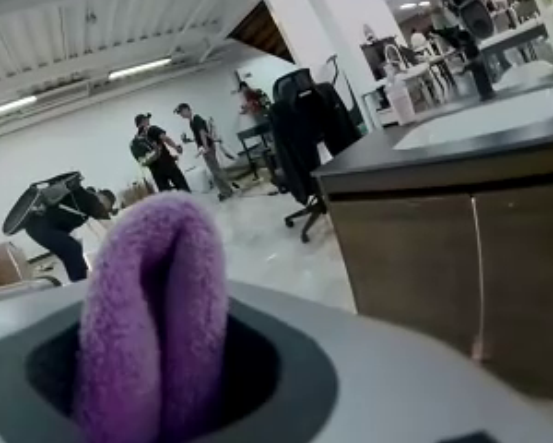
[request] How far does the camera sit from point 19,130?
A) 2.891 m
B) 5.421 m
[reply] A
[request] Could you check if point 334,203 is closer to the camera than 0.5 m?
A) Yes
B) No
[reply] B
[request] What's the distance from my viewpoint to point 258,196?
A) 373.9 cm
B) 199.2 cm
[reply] A
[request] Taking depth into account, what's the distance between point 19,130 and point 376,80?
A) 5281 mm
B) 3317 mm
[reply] A
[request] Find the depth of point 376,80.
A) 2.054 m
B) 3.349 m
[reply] B
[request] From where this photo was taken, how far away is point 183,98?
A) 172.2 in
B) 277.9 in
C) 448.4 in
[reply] A
